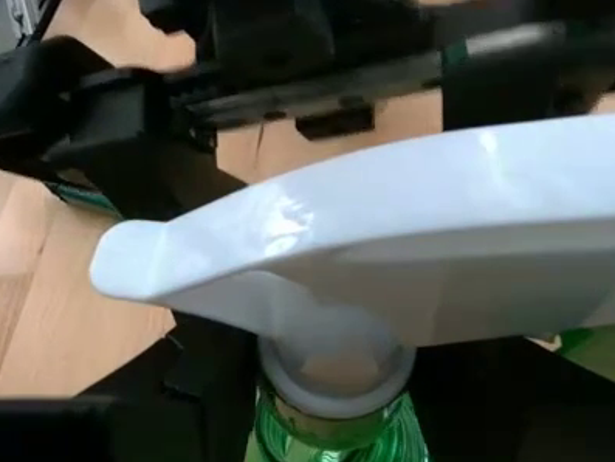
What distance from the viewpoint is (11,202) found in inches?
12.93

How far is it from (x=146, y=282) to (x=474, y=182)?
0.132 feet

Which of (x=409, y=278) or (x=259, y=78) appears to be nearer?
(x=409, y=278)

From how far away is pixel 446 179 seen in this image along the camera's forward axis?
0.054 metres

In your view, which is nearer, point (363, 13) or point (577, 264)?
point (577, 264)

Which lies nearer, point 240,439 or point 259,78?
point 240,439

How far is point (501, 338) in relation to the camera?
7.5 centimetres

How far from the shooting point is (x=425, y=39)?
0.110 m

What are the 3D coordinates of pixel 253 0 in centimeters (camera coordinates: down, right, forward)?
(-4.8, -1.1, 10.2)

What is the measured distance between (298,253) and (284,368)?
2.8cm

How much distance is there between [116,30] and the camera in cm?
41.2

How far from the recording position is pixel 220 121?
128 mm

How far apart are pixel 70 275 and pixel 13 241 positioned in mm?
61

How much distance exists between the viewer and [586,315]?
6.5 centimetres

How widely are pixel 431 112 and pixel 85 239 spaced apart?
0.211m

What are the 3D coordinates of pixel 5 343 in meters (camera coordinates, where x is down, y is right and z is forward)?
(0.061, -0.164, 0.267)

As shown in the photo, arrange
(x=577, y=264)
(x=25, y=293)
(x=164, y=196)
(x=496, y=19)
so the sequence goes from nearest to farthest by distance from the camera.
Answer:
(x=577, y=264) < (x=496, y=19) < (x=164, y=196) < (x=25, y=293)

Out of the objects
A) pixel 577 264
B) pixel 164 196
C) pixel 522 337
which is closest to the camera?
pixel 577 264

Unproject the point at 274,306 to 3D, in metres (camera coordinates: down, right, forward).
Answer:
(0.009, -0.004, 0.062)

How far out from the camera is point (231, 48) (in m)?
0.105

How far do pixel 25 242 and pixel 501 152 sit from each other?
1.041 ft

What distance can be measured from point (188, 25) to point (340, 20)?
1.34 inches

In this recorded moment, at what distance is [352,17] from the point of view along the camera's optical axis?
109 millimetres
